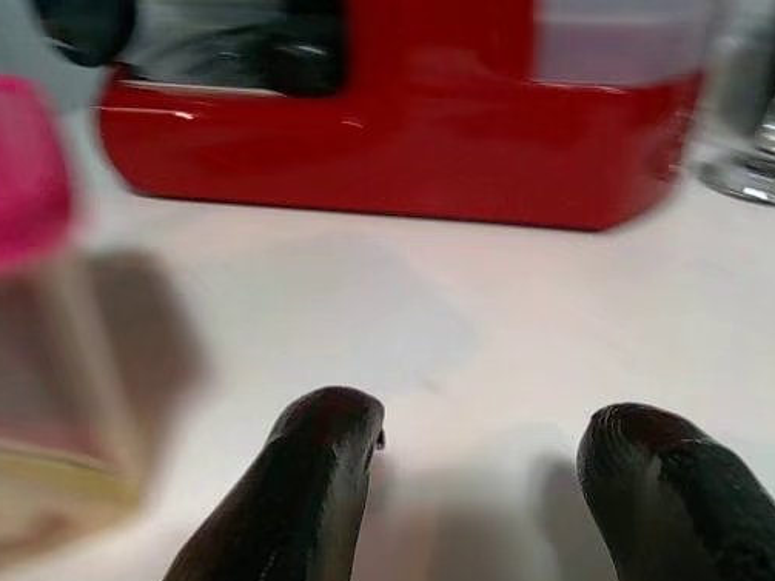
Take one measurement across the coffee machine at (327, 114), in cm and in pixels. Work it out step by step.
Actual size: about 24.8 cm
Opposite edges: (97, 114), (691, 114)
Size in the image = 691 - 97 = 594 px
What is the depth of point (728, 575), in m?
0.061
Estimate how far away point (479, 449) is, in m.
0.146
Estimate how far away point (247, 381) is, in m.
0.167
